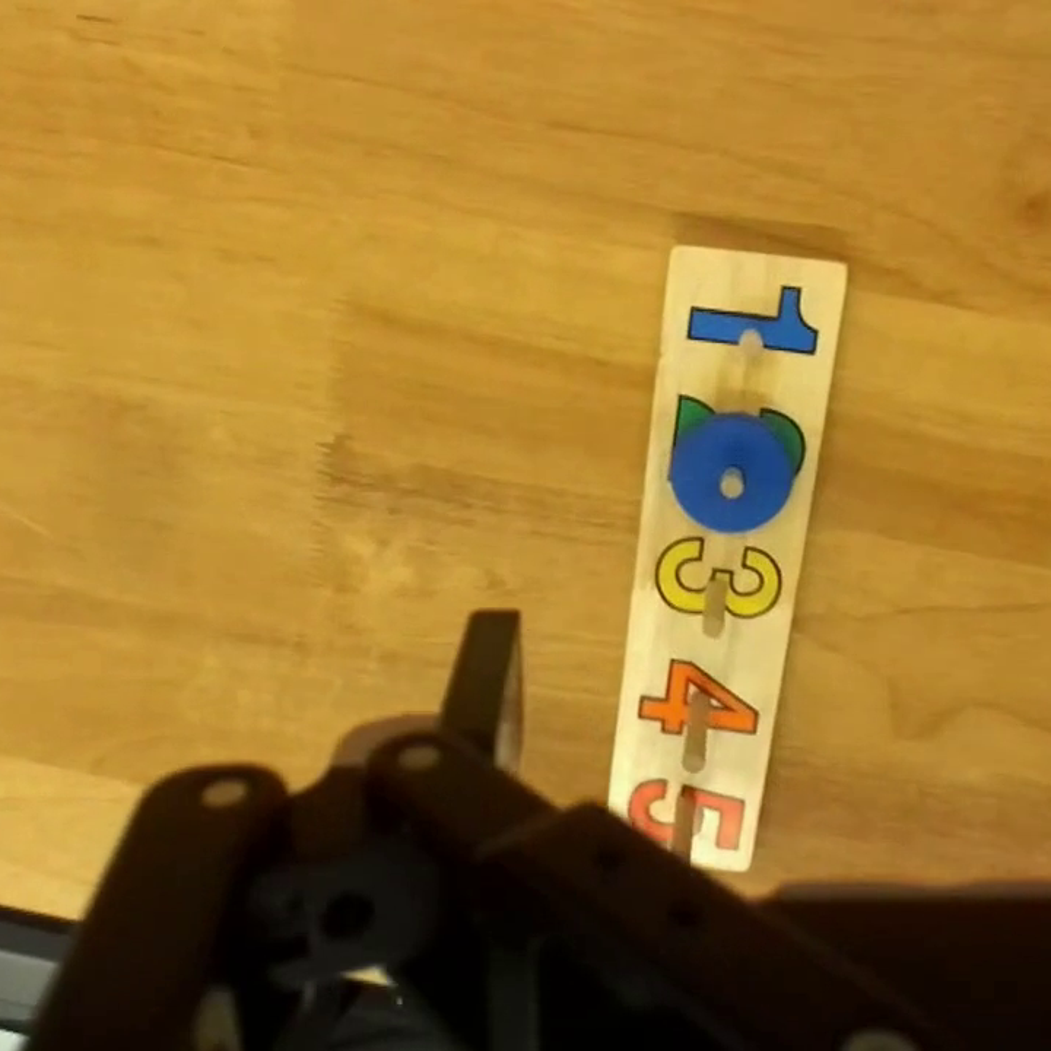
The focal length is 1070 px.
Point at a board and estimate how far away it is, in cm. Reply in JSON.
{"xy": [734, 761], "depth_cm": 37.9}
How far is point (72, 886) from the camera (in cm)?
43.3
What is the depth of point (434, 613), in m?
0.377
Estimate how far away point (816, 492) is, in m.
0.349
